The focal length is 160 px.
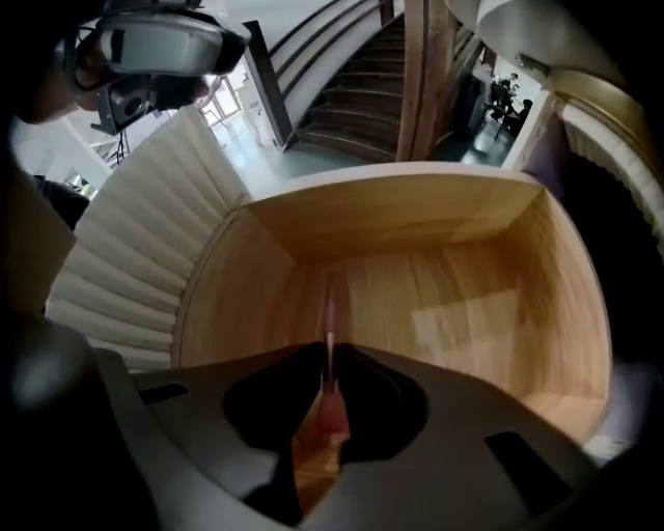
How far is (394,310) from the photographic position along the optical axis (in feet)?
0.471

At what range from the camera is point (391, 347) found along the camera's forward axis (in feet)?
0.428

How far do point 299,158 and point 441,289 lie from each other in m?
1.620

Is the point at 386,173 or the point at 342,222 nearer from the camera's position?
the point at 386,173

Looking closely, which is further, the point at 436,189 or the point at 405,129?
the point at 405,129

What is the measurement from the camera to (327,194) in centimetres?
10.2

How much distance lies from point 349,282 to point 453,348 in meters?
0.125

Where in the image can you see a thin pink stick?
(329, 309)

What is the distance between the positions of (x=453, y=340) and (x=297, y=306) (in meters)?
0.166

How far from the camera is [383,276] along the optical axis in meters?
0.159

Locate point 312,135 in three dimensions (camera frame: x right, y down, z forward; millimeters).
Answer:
(-188, -1203, 1195)

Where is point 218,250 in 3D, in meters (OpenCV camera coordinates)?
(-0.081, -0.010, 0.095)

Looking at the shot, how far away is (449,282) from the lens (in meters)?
0.141

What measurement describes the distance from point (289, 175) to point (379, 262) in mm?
1386

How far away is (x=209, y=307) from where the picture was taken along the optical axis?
3.64 inches

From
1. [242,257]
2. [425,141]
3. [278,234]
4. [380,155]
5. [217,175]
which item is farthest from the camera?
[380,155]

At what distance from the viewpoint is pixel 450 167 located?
84 mm

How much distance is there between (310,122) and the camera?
124.5 cm
